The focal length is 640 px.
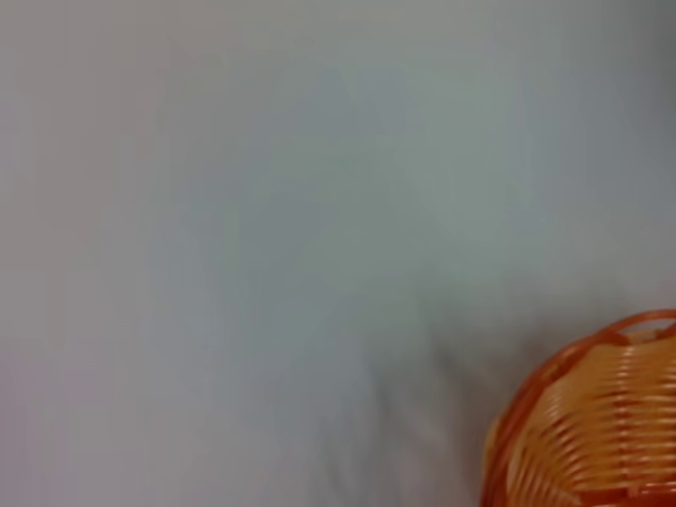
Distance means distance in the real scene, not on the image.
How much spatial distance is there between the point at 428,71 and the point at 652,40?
105 mm

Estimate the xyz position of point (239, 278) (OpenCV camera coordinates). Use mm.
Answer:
(-31, 6, 204)

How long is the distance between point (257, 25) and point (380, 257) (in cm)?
9.1

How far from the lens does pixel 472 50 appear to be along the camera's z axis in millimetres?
245

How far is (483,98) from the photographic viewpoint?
9.49 inches

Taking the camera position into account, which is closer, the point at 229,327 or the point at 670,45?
the point at 229,327

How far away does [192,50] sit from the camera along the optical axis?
0.708 feet

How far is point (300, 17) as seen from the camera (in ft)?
0.756

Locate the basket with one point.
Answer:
(592, 424)

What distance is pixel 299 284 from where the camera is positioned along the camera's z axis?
0.691 feet

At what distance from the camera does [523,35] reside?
0.830ft

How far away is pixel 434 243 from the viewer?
0.742ft

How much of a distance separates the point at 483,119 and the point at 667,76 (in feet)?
0.291

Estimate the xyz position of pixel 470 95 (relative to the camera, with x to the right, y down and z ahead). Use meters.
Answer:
(0.049, -0.061, 0.240)

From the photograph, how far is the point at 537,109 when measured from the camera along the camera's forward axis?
245 mm

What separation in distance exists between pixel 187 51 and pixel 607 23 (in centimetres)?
17.1
